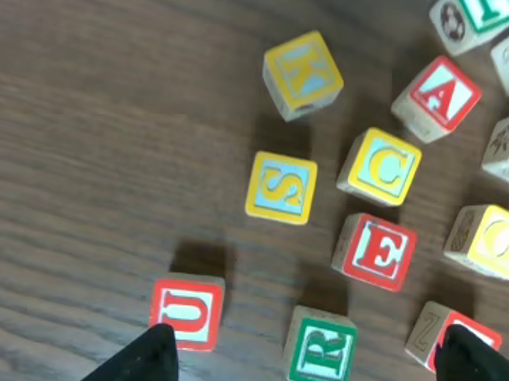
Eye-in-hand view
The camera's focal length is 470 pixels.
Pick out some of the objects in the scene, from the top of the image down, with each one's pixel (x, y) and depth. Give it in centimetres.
wooden letter block: [301, 77]; 22.1 cm
wooden letter block: [439, 97]; 23.0 cm
wooden letter block: [381, 167]; 22.3 cm
wooden letter block: [281, 187]; 21.6 cm
wooden letter block: [375, 251]; 22.0 cm
wooden letter block: [191, 306]; 20.7 cm

